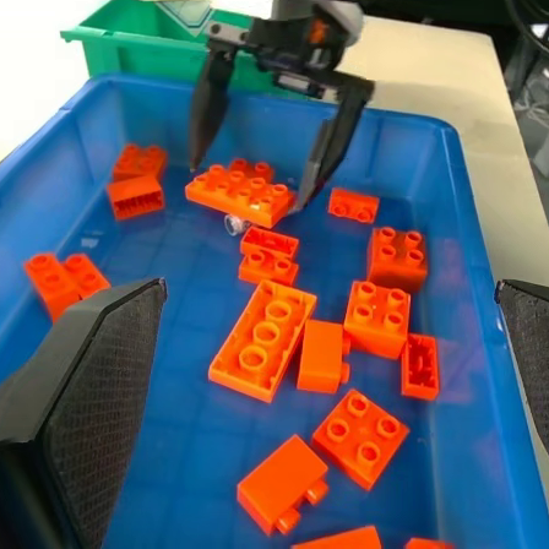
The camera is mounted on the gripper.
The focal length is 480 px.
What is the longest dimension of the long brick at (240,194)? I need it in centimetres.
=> 6.1 centimetres
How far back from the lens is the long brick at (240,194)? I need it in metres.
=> 0.280 metres
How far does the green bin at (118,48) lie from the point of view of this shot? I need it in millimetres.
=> 319 millimetres
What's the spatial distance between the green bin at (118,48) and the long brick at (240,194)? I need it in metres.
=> 0.140 metres
